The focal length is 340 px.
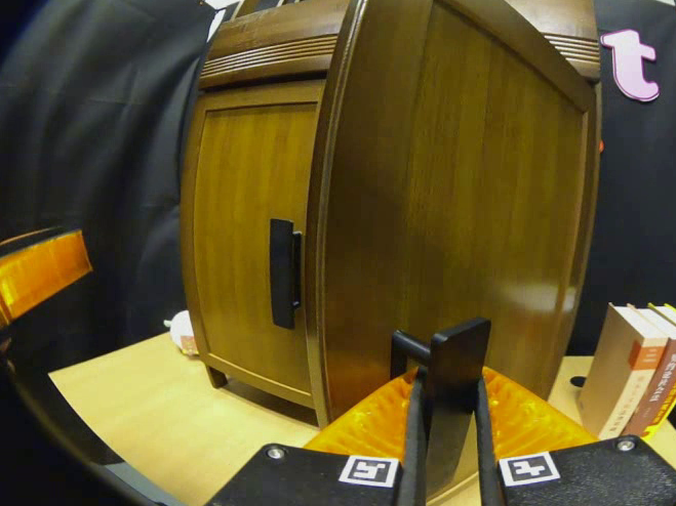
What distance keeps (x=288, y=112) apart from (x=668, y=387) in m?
0.72

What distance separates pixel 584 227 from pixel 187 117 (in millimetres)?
1245

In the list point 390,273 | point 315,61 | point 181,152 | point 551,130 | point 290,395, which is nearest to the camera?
point 390,273

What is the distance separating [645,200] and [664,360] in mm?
605

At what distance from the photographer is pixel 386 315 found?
148mm

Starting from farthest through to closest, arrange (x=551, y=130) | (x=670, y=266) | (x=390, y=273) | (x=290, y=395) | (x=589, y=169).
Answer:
(x=670, y=266) > (x=290, y=395) > (x=589, y=169) > (x=551, y=130) > (x=390, y=273)

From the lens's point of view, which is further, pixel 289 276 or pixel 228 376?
pixel 228 376

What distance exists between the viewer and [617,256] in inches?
25.55

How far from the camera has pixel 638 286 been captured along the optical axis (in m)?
0.62

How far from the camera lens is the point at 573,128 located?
22.0 cm

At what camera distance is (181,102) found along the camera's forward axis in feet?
3.32

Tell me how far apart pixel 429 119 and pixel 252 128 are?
13.72 inches

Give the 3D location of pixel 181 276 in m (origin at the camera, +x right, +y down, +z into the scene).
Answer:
(-0.599, 0.109, 1.130)

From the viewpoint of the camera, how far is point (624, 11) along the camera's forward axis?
446mm

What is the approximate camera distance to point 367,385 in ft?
0.48

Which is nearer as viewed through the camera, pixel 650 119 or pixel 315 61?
pixel 315 61

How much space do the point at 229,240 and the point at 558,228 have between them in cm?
42.7

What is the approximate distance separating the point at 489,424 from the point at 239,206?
431mm

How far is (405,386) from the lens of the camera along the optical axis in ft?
0.41

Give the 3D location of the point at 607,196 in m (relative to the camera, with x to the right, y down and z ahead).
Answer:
(0.705, -0.161, 0.636)

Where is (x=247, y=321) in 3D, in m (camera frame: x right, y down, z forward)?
(-0.146, 0.120, 0.493)

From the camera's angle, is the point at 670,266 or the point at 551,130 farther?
the point at 670,266

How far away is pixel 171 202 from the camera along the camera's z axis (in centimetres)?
108.0
